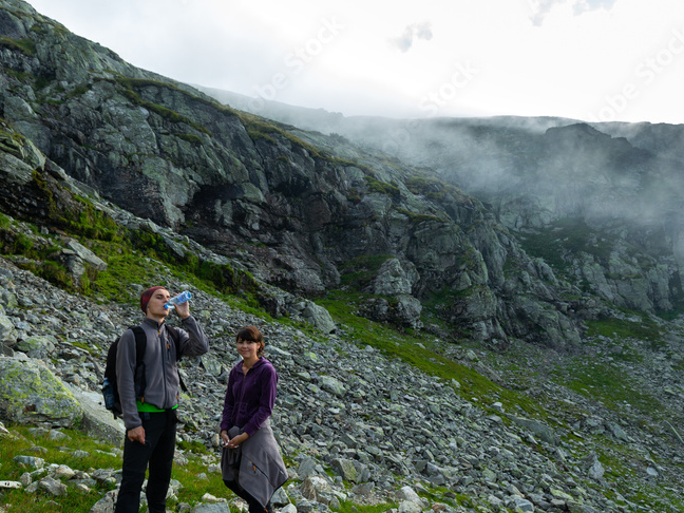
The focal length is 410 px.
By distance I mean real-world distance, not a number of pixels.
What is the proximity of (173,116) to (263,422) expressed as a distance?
223 ft

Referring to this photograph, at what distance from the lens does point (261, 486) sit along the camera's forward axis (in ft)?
21.4

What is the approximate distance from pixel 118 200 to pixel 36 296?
36.7 m

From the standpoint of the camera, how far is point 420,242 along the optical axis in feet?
243

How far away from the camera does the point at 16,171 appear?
100 ft

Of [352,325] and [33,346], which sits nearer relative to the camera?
[33,346]

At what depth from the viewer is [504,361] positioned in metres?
56.2

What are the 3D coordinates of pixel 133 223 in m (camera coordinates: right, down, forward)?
(-21.89, -3.25, 43.35)

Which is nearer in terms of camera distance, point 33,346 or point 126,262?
point 33,346

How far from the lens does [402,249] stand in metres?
73.7

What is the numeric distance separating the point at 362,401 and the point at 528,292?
64404 millimetres

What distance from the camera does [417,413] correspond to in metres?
26.0

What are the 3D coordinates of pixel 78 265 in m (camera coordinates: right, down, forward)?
(-17.20, 0.74, 26.73)

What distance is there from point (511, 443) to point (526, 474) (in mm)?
4947

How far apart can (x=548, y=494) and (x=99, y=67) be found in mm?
93035

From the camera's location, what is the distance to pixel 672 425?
4291cm

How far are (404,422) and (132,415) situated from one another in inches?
809

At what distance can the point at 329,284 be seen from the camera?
6288 centimetres

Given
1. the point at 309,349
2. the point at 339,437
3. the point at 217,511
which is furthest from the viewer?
the point at 309,349

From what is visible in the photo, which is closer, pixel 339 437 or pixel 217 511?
pixel 217 511

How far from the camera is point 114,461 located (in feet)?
28.7

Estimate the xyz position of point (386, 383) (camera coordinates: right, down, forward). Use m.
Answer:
(3.49, 9.90, 30.40)

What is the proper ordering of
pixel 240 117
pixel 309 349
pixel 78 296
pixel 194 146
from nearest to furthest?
pixel 78 296 → pixel 309 349 → pixel 194 146 → pixel 240 117
